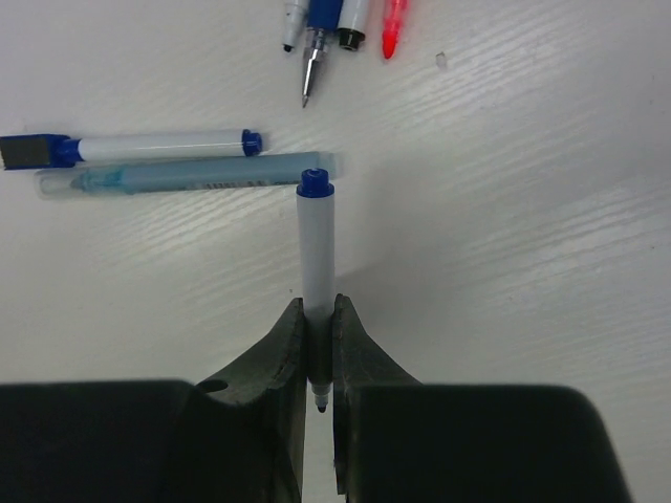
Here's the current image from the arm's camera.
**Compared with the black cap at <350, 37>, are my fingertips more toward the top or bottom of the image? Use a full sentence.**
The fingertips are nearer the bottom of the image than the black cap at <350, 37>.

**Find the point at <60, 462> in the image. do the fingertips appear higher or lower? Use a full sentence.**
The fingertips are higher in the image.

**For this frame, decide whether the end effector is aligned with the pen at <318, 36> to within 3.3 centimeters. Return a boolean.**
false

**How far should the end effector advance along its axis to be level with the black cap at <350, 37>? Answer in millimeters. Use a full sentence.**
Along where the gripper points, the separation between its tips and the black cap at <350, 37> is 64 millimeters.

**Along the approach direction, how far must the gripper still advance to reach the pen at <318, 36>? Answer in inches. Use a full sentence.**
The pen at <318, 36> lies ahead of the gripper tips, along the gripper axis, by 2.6 inches.

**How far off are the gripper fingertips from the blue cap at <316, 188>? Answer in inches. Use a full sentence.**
The distance from the fingertips to the blue cap at <316, 188> is 2.2 inches.

